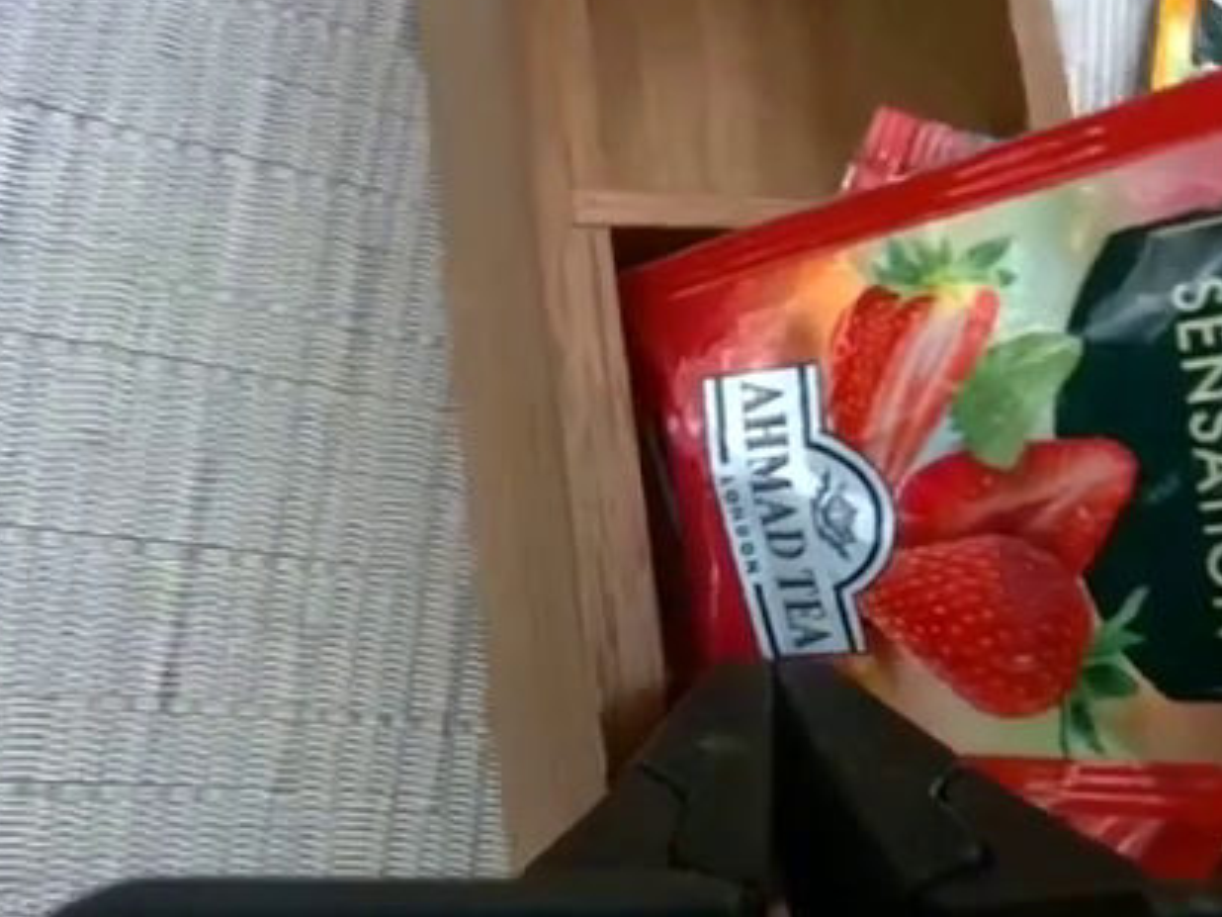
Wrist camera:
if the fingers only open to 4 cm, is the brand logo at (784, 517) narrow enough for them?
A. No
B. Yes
B
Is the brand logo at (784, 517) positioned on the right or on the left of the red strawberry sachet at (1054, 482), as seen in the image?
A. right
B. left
B
